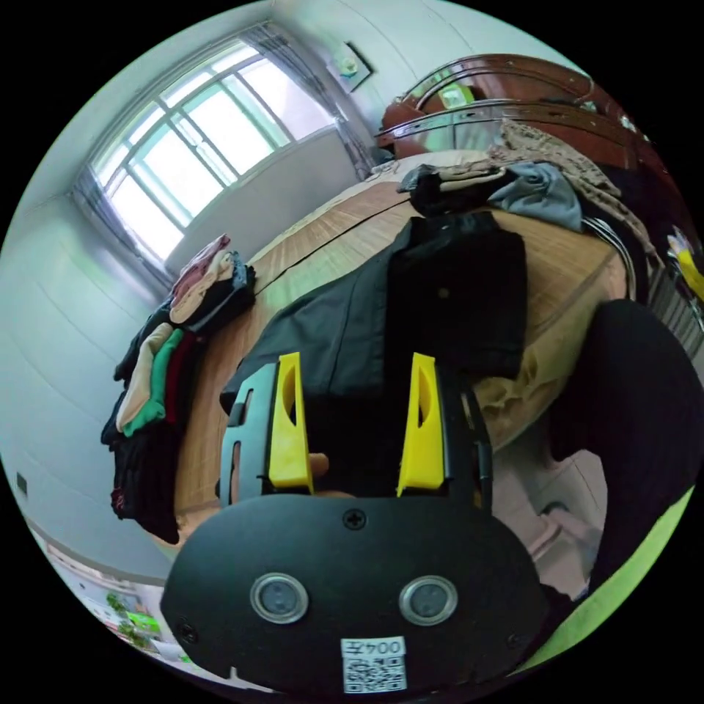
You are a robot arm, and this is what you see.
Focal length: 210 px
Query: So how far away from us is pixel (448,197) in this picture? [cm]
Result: 56 cm
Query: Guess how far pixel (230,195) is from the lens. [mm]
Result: 1839 mm
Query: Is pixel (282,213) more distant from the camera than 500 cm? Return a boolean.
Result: false
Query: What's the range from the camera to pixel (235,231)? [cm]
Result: 216 cm
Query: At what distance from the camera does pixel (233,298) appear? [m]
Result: 0.83 m
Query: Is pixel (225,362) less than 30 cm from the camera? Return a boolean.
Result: false
